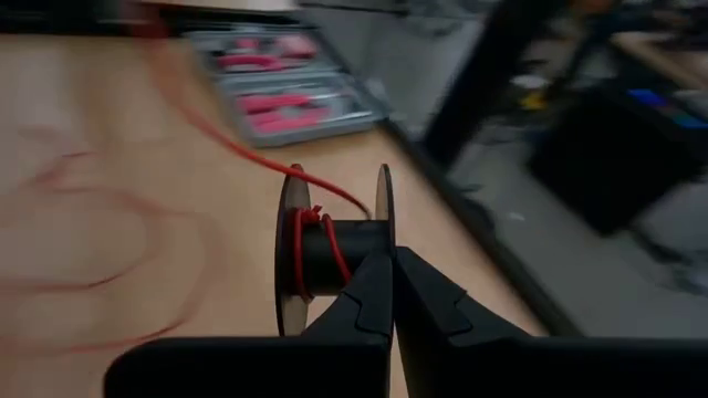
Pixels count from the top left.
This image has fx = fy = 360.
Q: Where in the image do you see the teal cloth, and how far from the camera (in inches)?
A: I can't find the teal cloth in this picture.
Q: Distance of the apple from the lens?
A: I can't spot any apple.
